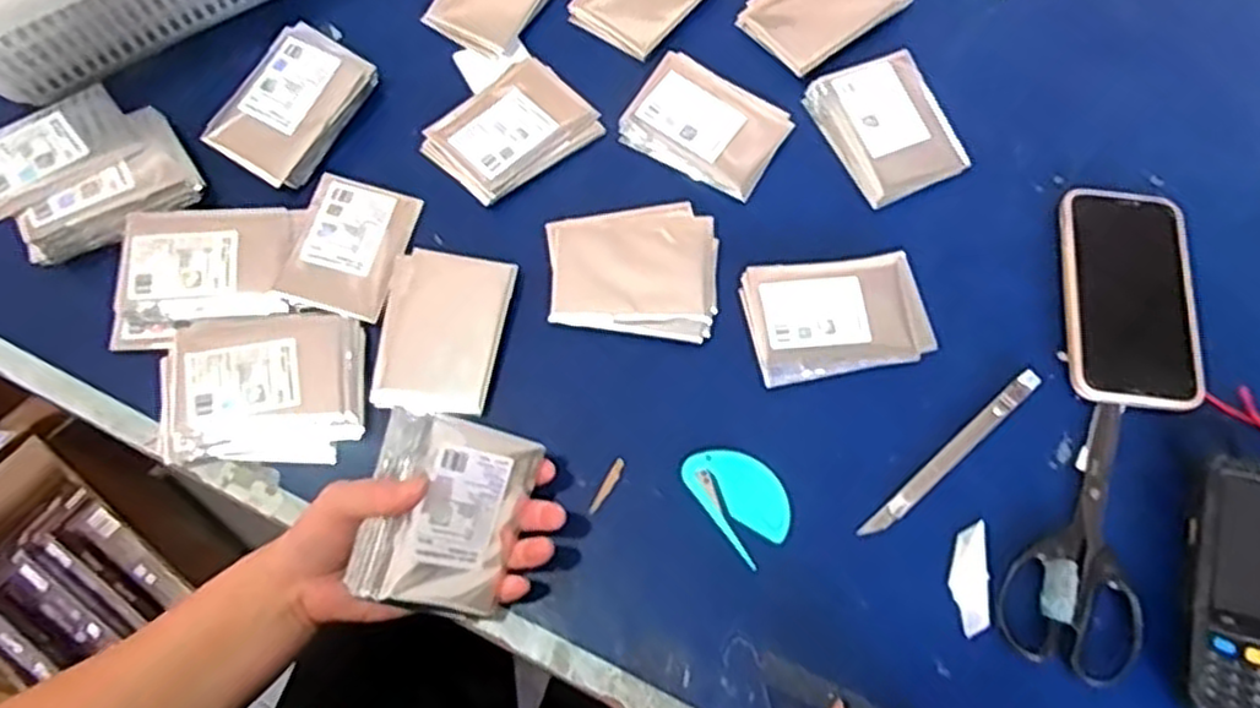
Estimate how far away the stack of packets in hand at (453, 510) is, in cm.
47.4
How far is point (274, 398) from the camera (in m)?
0.516
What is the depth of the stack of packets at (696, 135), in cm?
59.4
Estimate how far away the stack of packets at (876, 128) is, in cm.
59.5
